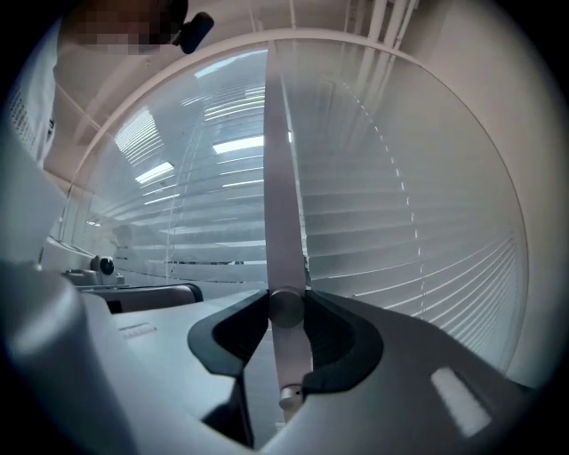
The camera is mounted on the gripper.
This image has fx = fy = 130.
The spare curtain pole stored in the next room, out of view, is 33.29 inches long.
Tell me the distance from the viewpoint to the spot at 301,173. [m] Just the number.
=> 0.18
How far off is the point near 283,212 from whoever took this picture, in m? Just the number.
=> 0.12
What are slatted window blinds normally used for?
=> Controlling light and privacy.
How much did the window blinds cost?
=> Can't tell from the photo.
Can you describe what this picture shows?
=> A fisheye view over a gripper with black curved fingers, with a long upright strip between them, pale slatted blinds behind and part of a person at the upper left.
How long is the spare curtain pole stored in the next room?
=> The spare curtain pole is 33.29 inches long.
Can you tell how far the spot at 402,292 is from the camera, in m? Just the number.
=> 0.13
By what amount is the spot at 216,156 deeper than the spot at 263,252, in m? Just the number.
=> 0.05
